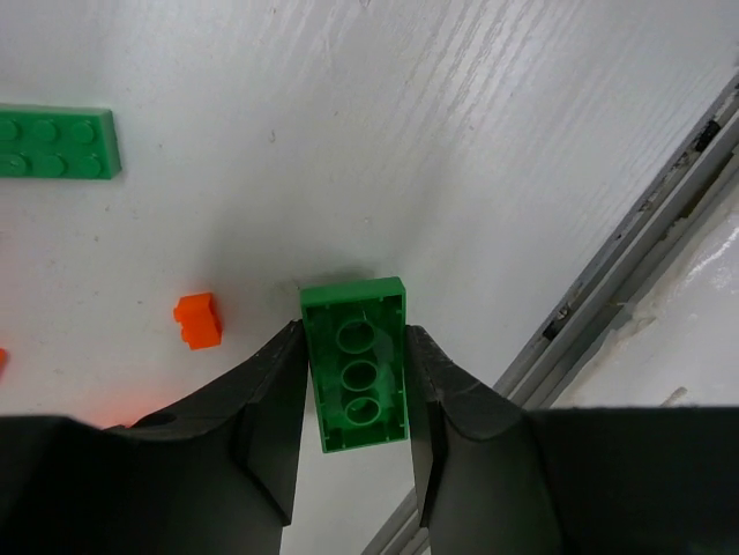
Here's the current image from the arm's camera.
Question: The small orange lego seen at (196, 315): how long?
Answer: Roughly 0.017 metres.

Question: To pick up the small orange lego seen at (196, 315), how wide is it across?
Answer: My estimate is 0.011 metres.

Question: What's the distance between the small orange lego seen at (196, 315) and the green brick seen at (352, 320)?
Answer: Around 0.049 metres, point to point.

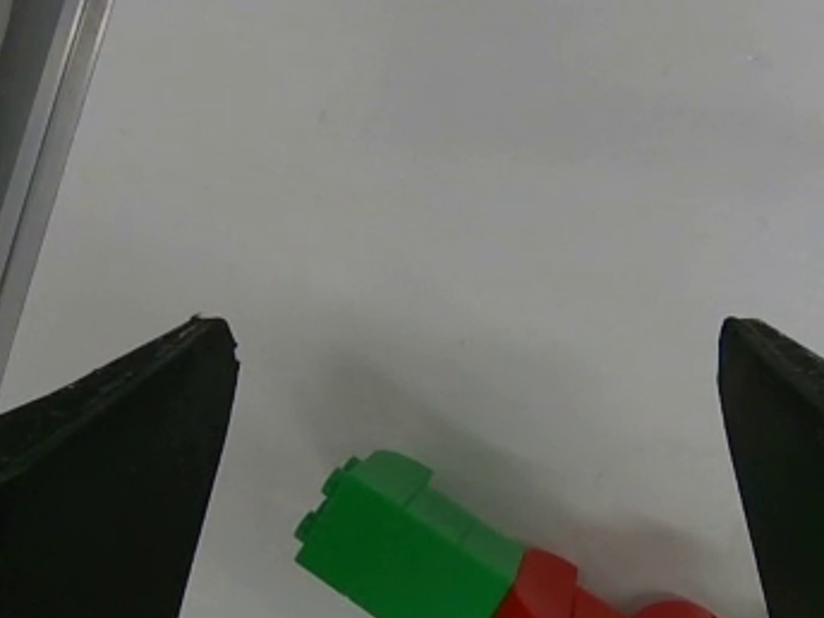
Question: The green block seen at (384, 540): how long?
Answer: Roughly 0.062 metres.

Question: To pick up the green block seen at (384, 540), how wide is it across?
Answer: My estimate is 0.040 metres.

